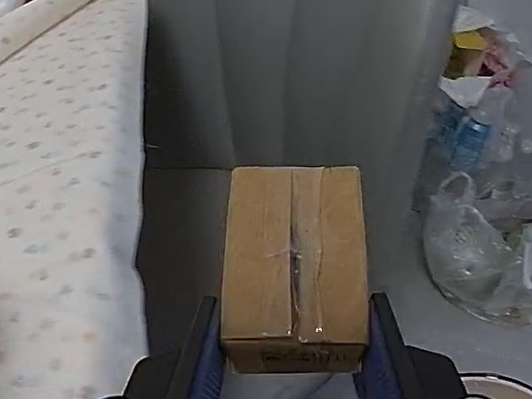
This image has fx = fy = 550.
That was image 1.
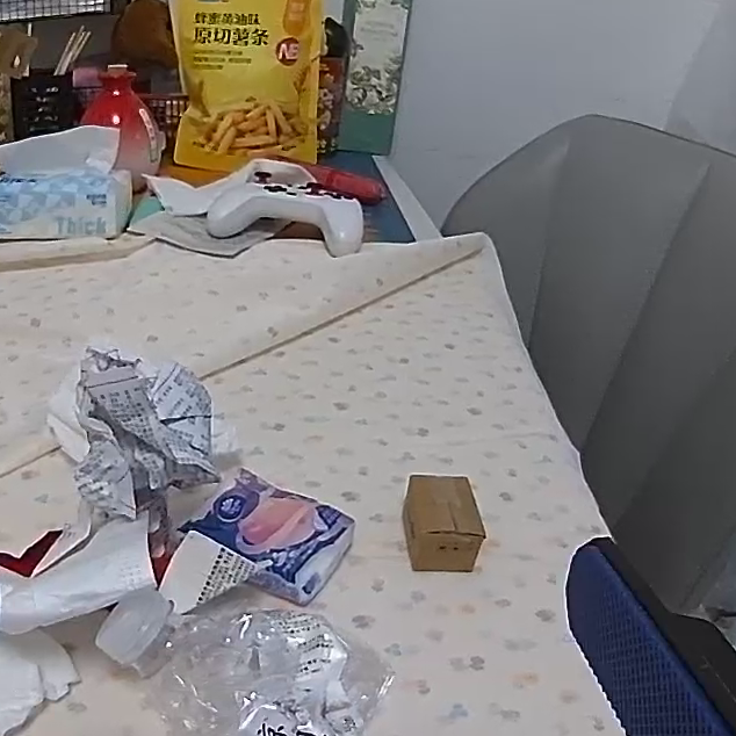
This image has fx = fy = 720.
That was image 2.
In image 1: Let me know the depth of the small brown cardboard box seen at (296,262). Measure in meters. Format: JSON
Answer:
{"estimate_m": 0.118}
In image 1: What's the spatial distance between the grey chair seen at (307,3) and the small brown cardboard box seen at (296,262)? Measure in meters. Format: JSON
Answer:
{"estimate_m": 0.495}
